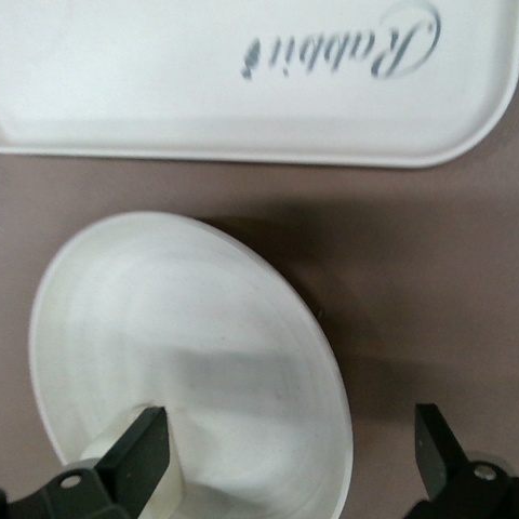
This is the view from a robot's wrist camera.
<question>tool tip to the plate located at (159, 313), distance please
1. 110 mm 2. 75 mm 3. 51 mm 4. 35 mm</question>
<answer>1</answer>
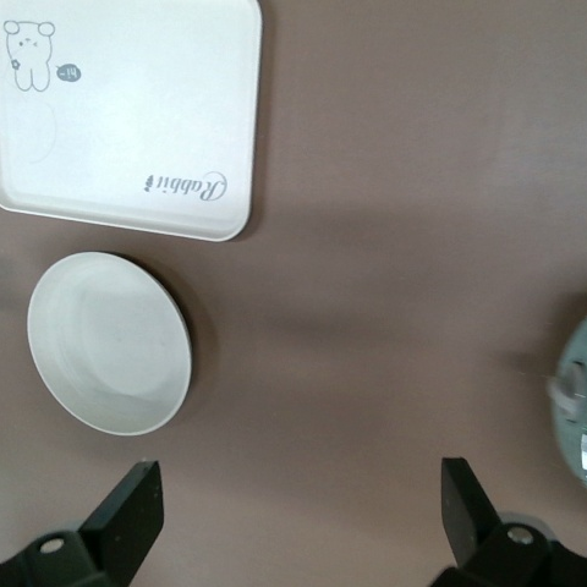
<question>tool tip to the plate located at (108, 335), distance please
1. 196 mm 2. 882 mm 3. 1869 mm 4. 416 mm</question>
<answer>4</answer>
